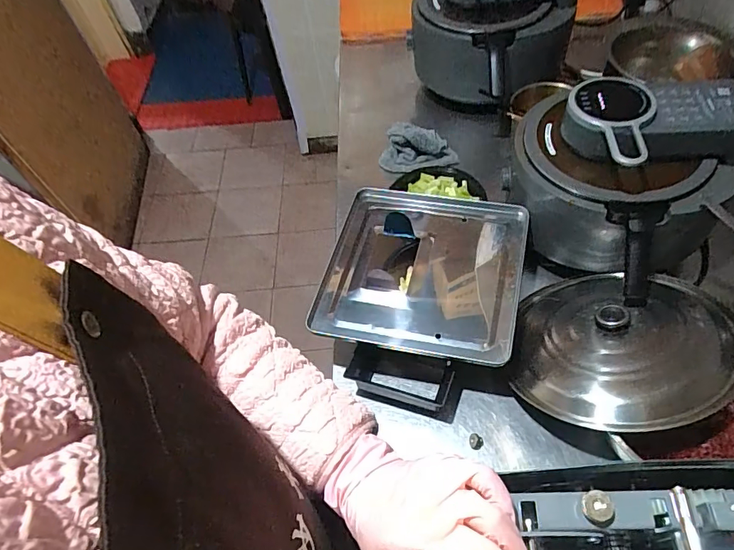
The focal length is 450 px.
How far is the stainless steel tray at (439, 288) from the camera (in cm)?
68.1
